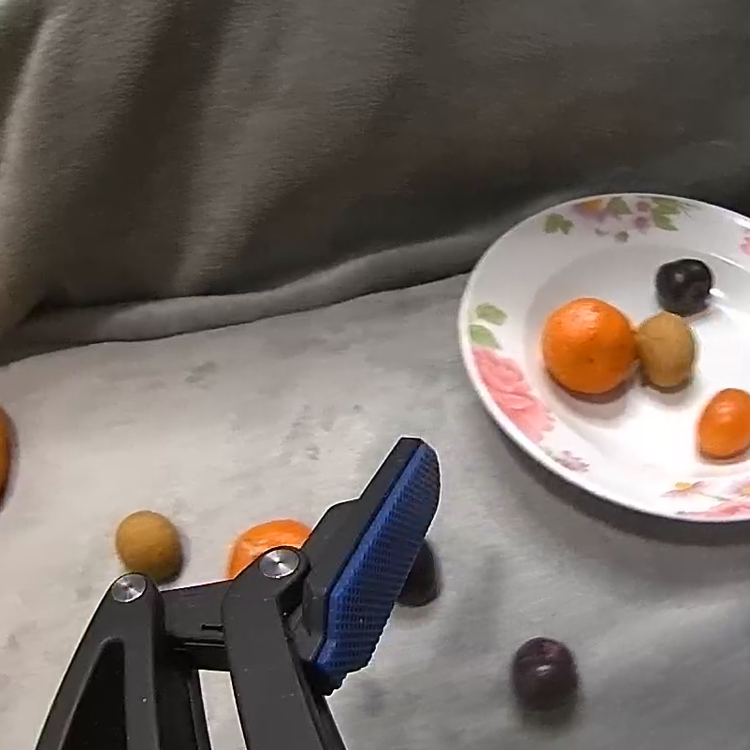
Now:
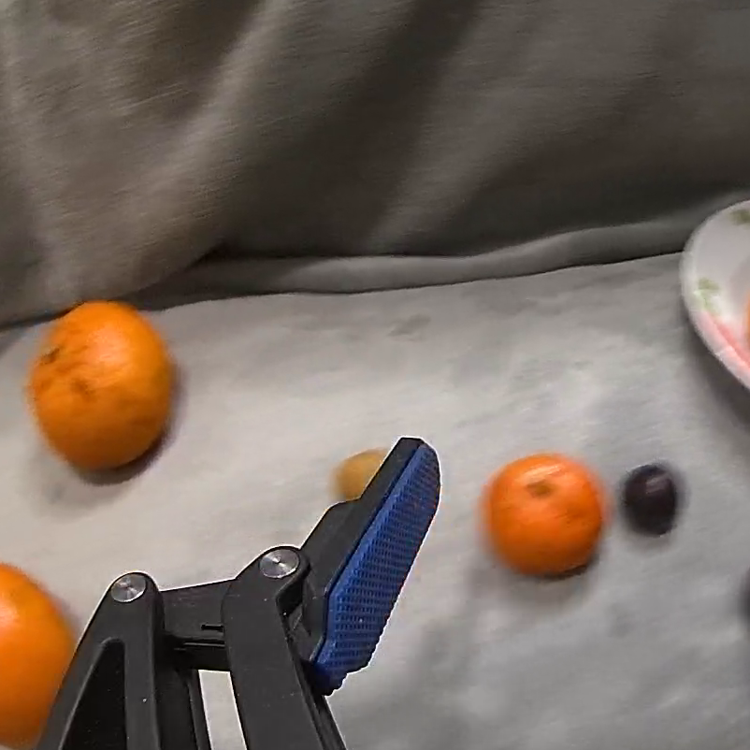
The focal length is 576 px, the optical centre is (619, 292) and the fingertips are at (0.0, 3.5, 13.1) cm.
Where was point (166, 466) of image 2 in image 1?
[4, 522]
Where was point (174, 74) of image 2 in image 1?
out of view
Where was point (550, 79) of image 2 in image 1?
[301, 98]
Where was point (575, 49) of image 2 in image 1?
[322, 60]
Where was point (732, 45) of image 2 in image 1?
[509, 28]
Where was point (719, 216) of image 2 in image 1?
[524, 225]
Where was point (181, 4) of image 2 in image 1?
out of view
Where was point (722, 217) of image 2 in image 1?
[526, 226]
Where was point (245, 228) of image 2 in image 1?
[58, 282]
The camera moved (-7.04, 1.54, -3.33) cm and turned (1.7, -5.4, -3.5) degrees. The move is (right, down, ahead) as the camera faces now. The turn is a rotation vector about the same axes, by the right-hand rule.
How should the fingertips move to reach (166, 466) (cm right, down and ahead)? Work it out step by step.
Same point in image 1: (4, 522)
Lens distortion: too large to triangulate
Depth ≈ 17.1 cm
Right of the camera ≈ -18.3 cm
Down from the camera ≈ 7.0 cm
From the fingertips = (right, down, depth) - fingertips = (-18.3, 7.0, 17.1) - (0.0, 3.5, 13.1) = (-18.3, 3.5, 4.0) cm
Is that point where the fingertips would close? no
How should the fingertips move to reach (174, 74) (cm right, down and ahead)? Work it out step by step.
Same point in image 1: out of view, so can't triangulate
Depth ≈ 16.8 cm
Right of the camera ≈ -18.0 cm
Down from the camera ≈ -8.8 cm
From the fingertips = (right, down, depth) - fingertips = (-18.0, -8.8, 16.8) - (0.0, 3.5, 13.1) = (-18.0, -12.3, 3.7) cm
Is that point where the fingertips would close? no
